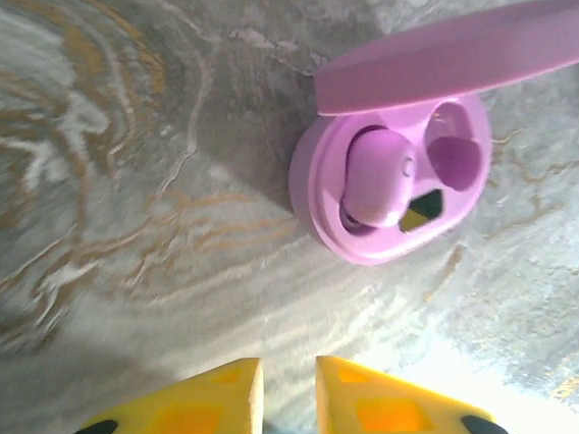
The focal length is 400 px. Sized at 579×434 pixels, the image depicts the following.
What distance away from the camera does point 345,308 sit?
0.12 m

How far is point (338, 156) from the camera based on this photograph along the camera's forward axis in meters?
0.09

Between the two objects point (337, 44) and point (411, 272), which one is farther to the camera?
point (411, 272)

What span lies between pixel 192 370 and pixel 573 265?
0.569ft

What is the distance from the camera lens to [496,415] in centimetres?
17.5

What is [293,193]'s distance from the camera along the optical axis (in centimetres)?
9.8

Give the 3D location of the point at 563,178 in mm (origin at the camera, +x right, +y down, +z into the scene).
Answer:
(111, -15, 163)

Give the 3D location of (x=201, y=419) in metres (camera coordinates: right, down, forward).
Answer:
(-0.016, 0.036, 0.070)

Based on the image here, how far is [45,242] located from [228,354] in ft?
0.17

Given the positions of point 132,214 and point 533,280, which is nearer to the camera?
point 132,214

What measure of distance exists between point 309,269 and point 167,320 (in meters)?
0.04

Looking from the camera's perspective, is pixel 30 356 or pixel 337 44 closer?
pixel 30 356

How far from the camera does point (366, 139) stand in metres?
0.09

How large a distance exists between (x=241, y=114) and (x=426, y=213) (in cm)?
5.2

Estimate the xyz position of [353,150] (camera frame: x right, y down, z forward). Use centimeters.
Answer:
(1.4, -1.5, 8.8)

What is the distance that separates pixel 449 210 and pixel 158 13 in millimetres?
83

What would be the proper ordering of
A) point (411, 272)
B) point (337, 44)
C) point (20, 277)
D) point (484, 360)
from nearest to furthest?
point (20, 277)
point (337, 44)
point (411, 272)
point (484, 360)

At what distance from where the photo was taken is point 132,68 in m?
0.08

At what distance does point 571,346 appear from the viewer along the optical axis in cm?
19.5

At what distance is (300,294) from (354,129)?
0.05 metres

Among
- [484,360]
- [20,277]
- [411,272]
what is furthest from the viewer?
[484,360]

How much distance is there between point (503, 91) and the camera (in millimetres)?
135

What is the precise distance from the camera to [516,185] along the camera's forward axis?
0.15 meters
